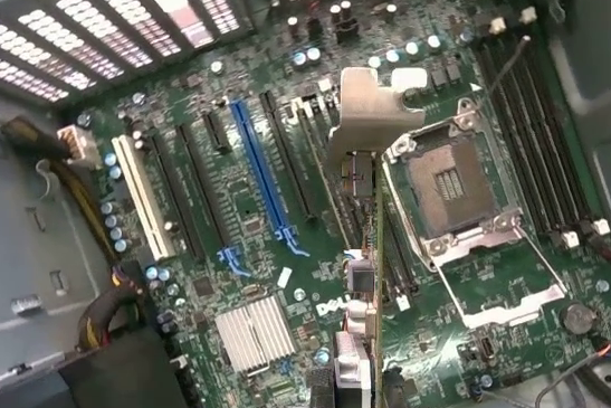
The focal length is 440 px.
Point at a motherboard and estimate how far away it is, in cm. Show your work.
Pixel: (249, 234)
Edges: (139, 262), (574, 127)
Size in pixels = √((574 − 139)² + (262 − 127)²) = 455 px
True size ≈ 30.8 cm
Depth = focal length × true size / size in pixels = 440 × 30.8 / 455 = 29.8 cm
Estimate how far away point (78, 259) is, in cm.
27.2
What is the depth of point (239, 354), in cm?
29.7
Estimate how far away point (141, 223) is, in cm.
30.4
